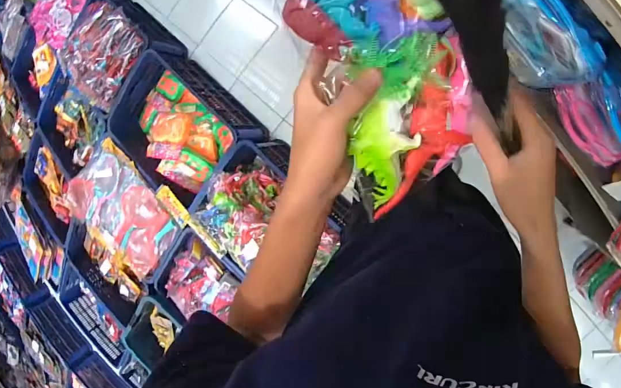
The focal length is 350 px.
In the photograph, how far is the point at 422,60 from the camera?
0.878 ft

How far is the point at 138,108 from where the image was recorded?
4.669 feet

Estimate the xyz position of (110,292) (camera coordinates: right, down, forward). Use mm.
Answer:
(-1164, 531, 1723)

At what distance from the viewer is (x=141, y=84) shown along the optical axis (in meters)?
1.346

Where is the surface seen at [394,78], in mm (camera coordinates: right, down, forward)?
(66, -95, 271)

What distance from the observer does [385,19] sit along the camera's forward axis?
25.4 cm

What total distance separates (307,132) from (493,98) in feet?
0.482

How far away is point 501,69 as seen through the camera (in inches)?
8.92

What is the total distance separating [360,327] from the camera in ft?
0.957

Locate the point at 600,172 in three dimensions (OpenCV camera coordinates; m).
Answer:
(0.605, -0.054, 0.557)

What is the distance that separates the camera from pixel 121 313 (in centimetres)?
174.2

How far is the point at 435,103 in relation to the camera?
11.08 inches

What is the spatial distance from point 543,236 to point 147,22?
5.585 ft

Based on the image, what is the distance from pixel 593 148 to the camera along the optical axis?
0.521 metres
